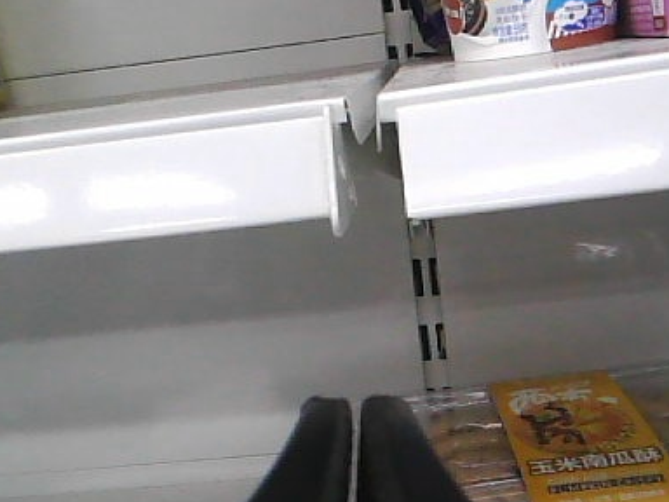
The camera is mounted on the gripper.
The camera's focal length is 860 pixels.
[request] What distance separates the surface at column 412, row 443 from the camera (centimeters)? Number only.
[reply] 10.1
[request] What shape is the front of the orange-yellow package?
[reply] It is roughly rectangular.
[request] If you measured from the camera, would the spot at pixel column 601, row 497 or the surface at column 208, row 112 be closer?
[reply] surface at column 208, row 112
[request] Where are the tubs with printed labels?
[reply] On the upper right shelf.
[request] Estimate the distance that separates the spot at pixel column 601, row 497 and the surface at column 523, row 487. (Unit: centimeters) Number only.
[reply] 3.8
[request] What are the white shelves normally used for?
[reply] They are used for holding and displaying goods.
